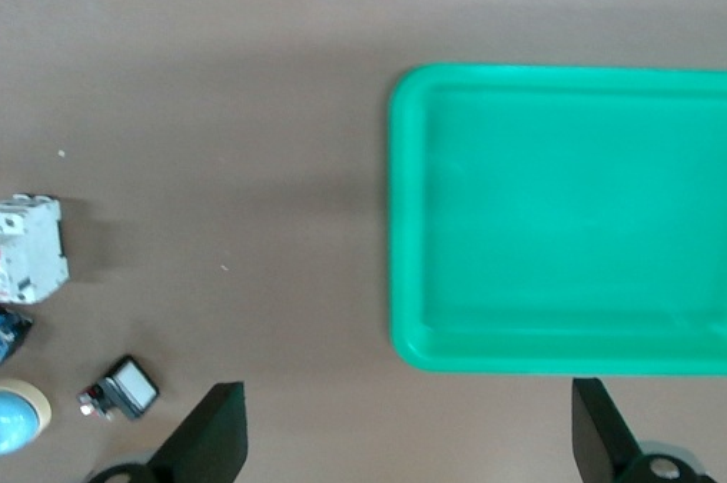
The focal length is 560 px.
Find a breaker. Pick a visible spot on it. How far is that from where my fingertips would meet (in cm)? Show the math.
Where the fingertips would meet: at (409, 389), depth ≈ 16.4 cm
Breaker: at (23, 250), depth ≈ 42.5 cm
Forward = object depth − fingertip depth = 42.5 − 16.4 = 26.1 cm
Right of the fingertips ≈ -31.6 cm
Down from the fingertips ≈ -1.1 cm
Straight-line distance = √(forward² + right² + down²) = √(26.1² + (-31.6)² + (-1.1)²) = 41.0 cm
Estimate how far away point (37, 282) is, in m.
0.444
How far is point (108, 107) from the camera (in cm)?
43.7
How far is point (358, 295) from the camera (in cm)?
48.8
